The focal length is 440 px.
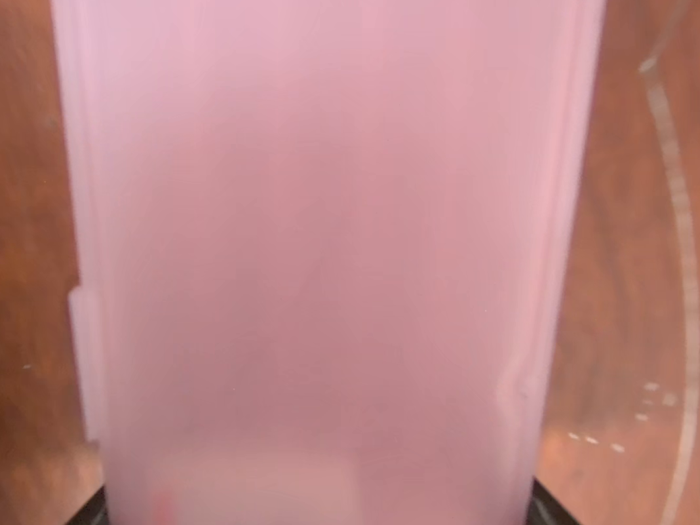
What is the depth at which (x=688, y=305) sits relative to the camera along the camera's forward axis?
11.1 centimetres

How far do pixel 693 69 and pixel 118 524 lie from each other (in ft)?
0.47

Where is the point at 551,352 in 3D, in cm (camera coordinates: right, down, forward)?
(4.8, 2.0, 11.0)

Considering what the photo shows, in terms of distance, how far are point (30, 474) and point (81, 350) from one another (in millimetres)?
32

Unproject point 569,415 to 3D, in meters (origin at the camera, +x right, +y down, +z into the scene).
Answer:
(0.054, 0.035, 0.114)

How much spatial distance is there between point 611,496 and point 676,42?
0.10 m

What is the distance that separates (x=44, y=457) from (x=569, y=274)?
5.06 inches

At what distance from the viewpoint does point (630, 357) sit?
11.3 centimetres

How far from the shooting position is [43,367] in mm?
96

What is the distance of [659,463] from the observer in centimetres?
12.1

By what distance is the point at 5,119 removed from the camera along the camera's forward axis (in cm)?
8.4

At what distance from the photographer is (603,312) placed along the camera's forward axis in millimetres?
109

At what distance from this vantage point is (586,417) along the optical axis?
0.378ft

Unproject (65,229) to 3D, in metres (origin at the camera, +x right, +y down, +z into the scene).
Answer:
(-0.061, -0.007, 0.090)

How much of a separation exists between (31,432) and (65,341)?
2.3 centimetres

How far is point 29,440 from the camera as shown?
99 millimetres

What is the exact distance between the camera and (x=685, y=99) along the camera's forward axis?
100mm
